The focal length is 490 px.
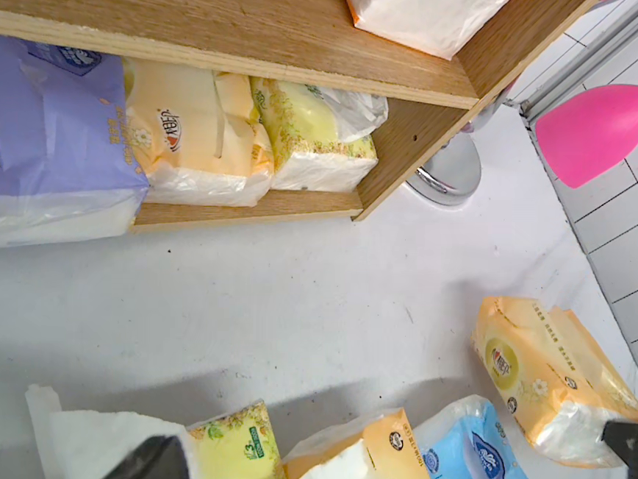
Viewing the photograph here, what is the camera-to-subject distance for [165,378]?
1.068 feet

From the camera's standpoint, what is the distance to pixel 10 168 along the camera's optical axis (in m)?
0.25

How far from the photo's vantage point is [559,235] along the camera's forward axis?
689 millimetres

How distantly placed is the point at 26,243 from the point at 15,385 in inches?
2.64

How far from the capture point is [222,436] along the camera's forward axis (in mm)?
276

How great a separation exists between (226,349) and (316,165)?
0.14 m

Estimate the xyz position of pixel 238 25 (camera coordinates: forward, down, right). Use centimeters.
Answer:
(23.7, -9.8, -3.8)

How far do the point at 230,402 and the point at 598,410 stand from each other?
27.1 cm

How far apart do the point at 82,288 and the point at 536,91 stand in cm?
78.4

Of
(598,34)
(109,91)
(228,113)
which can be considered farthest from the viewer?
(598,34)

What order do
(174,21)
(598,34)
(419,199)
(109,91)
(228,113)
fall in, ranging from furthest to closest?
(598,34) > (419,199) > (228,113) > (109,91) > (174,21)

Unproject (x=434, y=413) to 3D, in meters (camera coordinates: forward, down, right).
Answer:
(0.422, 0.133, 0.099)

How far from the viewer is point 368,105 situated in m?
0.38

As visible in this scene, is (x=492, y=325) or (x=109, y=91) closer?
(x=109, y=91)

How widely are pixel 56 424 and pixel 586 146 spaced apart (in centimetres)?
46.1

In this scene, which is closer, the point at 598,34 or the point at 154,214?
the point at 154,214

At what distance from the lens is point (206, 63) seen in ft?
0.74

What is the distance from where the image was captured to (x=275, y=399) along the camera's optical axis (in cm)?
35.6

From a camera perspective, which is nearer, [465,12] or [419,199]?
[465,12]

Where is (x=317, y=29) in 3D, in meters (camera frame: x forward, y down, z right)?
(0.272, -0.112, 0.000)

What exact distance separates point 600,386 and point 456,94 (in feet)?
0.84

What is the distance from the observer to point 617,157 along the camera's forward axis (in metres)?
0.45

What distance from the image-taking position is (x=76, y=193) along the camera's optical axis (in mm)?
262
